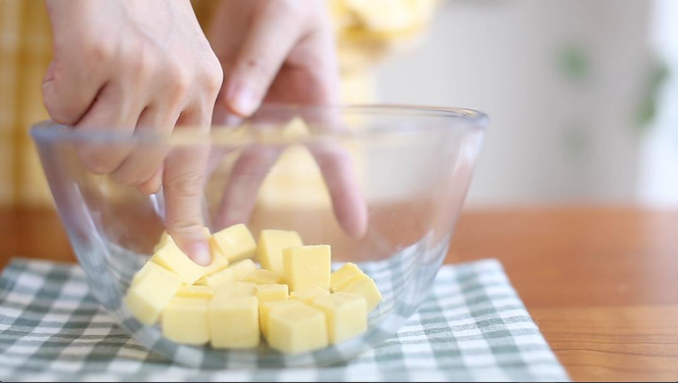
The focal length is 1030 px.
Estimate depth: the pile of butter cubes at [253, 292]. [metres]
0.470
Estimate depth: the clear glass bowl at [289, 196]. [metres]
0.498
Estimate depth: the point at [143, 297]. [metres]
0.457
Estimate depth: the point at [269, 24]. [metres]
0.623
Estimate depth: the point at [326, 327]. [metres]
0.450
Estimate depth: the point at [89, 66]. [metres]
0.437
